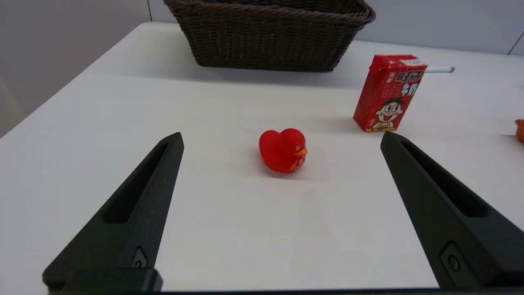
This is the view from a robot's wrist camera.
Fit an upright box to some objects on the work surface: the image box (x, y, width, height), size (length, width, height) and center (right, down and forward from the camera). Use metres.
orange object: [259, 129, 48, 44]; [0.049, 0.032, 0.037]; [0.017, 0.006, 0.255] m

